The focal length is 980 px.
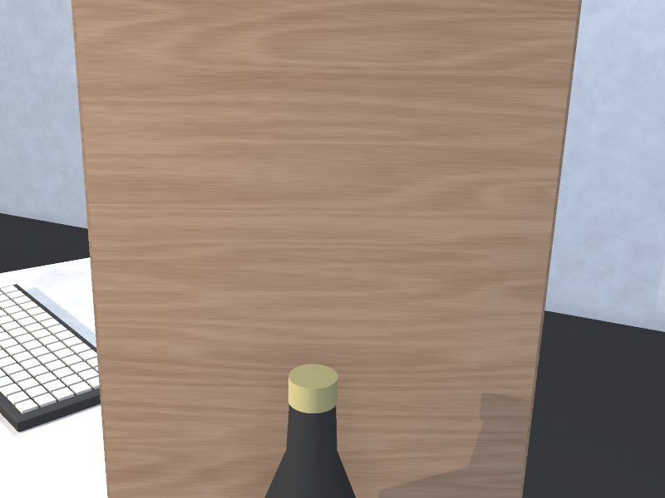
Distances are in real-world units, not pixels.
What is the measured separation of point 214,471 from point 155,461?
0.041m

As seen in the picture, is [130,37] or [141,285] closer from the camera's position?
[130,37]

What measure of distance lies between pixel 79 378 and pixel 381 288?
0.493 meters

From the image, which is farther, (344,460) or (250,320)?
(344,460)

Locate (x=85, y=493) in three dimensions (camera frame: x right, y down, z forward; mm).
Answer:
(-216, 213, 856)

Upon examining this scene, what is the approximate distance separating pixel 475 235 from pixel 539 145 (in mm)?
68

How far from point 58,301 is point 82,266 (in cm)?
10.9

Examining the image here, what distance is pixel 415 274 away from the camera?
2.024ft

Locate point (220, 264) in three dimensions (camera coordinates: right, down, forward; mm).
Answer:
(-70, 10, 613)

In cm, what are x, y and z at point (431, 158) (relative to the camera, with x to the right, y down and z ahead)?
(5.9, -5.4, 58.8)

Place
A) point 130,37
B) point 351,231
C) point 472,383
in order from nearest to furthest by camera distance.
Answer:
point 130,37 < point 351,231 < point 472,383

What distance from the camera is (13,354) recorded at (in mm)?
1050

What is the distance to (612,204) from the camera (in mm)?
2830

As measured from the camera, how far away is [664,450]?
7.634 ft

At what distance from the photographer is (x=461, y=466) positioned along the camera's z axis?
2.205 feet

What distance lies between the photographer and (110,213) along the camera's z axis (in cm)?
60.0

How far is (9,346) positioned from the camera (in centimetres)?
106.5

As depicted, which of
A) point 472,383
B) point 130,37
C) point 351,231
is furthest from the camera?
point 472,383

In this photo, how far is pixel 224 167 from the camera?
589mm

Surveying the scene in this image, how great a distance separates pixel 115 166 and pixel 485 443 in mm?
305

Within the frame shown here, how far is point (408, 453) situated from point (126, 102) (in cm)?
29.8

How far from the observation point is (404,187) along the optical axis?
59.5 centimetres

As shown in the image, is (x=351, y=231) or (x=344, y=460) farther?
(x=344, y=460)
